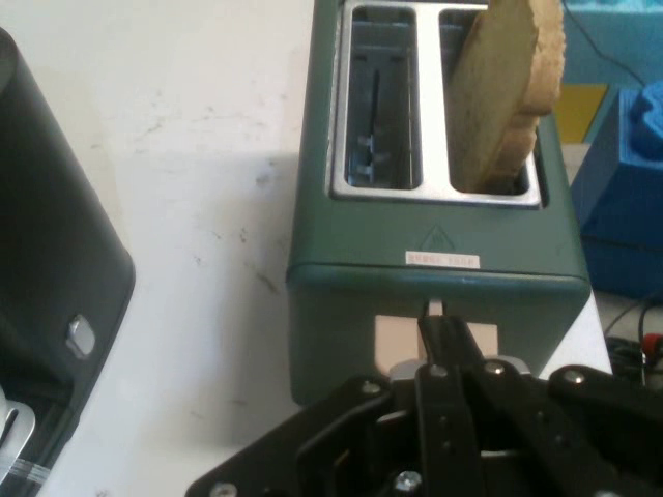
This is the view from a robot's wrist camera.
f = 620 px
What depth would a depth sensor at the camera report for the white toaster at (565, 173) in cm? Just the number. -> Not in the image.
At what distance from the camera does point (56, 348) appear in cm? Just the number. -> 34.8
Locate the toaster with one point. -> (435, 243)
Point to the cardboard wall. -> Can't see any cardboard wall.
